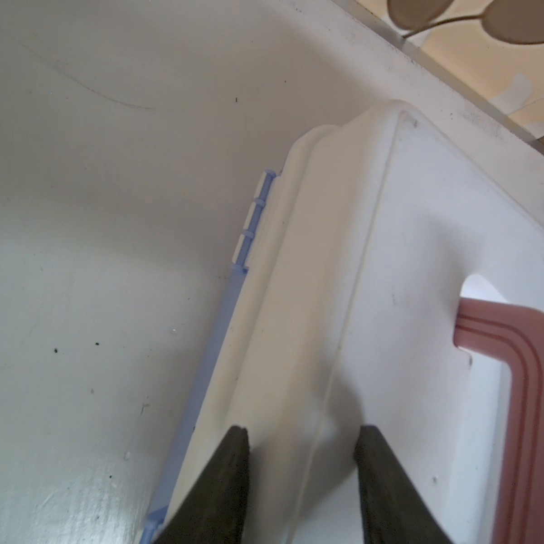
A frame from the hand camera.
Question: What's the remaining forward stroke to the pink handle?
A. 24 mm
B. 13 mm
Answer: B. 13 mm

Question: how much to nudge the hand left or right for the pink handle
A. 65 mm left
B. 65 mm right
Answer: B. 65 mm right

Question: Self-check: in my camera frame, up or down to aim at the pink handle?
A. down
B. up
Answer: B. up

